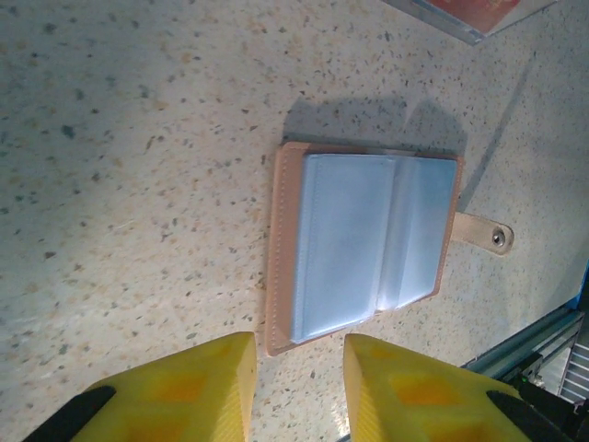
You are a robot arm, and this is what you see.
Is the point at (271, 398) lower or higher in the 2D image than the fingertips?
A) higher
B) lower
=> B) lower
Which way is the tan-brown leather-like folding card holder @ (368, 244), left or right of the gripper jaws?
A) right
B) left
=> A) right
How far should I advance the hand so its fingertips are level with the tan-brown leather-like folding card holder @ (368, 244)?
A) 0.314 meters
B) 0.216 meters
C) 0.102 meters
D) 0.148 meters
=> C) 0.102 meters
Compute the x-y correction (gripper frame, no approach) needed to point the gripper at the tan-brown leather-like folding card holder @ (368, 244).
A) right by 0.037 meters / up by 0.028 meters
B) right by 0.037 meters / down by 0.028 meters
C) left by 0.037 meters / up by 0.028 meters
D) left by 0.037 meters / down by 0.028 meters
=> B) right by 0.037 meters / down by 0.028 meters
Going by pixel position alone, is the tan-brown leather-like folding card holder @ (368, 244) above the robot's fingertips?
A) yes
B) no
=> A) yes
